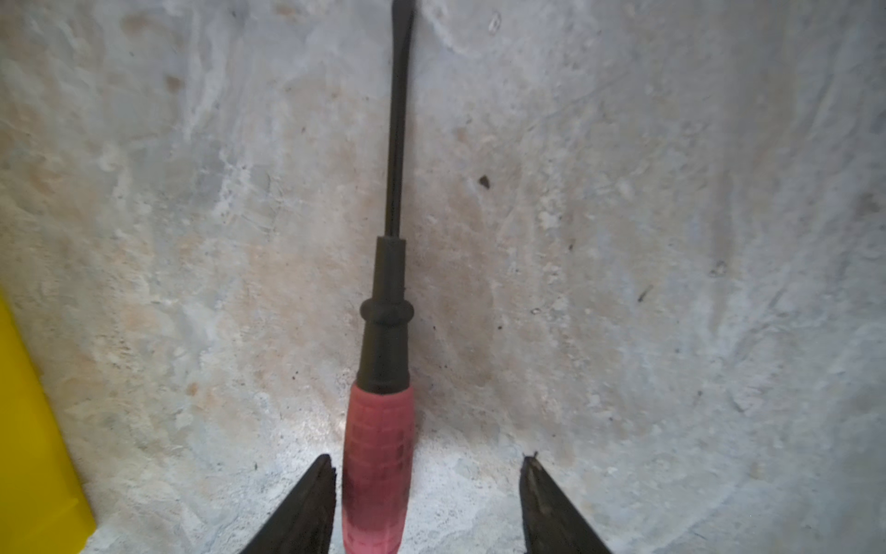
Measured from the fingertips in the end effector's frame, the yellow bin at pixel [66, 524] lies 0.13 m to the left, 0.04 m down and 0.01 m forward.
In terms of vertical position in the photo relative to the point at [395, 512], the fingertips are further up.
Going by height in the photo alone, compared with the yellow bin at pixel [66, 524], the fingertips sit higher.
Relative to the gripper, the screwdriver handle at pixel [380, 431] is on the left.
